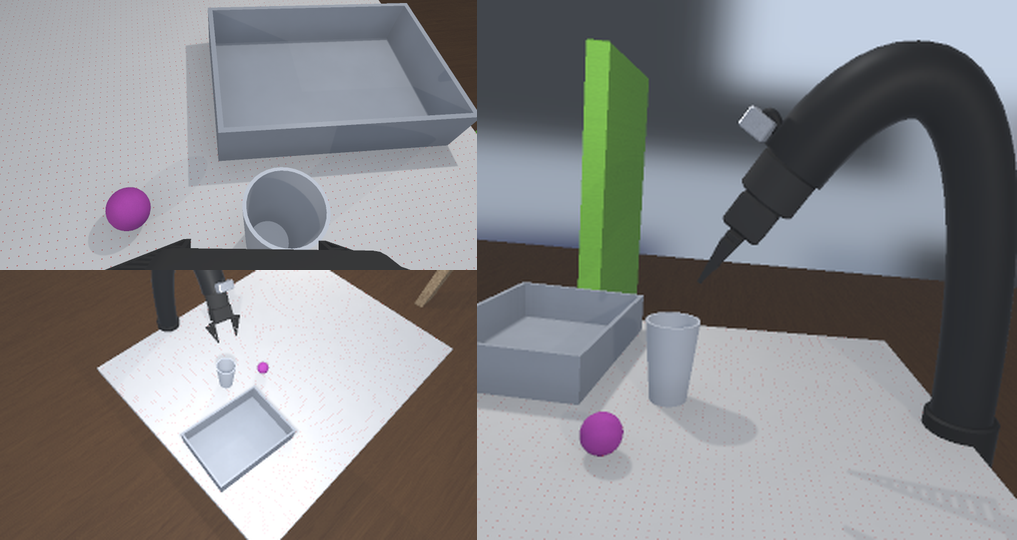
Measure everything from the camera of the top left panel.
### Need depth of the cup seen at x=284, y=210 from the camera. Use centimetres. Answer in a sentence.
Looking through the camera, the cup seen at x=284, y=210 is about 30.1cm away.

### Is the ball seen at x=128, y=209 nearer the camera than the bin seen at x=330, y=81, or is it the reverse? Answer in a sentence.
Comparing how far the ball seen at x=128, y=209 and the bin seen at x=330, y=81 are from the camera, the nearer is the ball.

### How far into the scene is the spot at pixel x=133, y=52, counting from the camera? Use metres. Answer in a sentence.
The estimated depth of the spot at pixel x=133, y=52 from the camera is 0.460m.

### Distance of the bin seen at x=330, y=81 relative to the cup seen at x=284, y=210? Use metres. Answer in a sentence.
The bin seen at x=330, y=81 lies at a distance from the cup seen at x=284, y=210 of about 0.224m.

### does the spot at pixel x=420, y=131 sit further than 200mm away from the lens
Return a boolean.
true

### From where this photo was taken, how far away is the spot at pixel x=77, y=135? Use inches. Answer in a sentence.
Looking through the camera, the spot at pixel x=77, y=135 is about 14.9in away.

